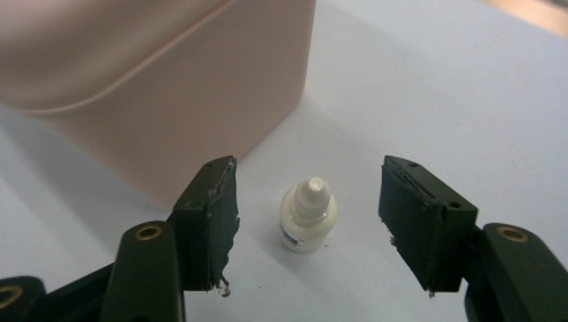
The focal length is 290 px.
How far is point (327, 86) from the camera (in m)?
0.26
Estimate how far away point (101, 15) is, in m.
0.08
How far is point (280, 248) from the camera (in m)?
0.20
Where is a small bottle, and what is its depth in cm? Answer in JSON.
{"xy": [308, 204], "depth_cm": 13.0}
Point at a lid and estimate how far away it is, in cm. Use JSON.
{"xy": [78, 43], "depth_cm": 8.1}
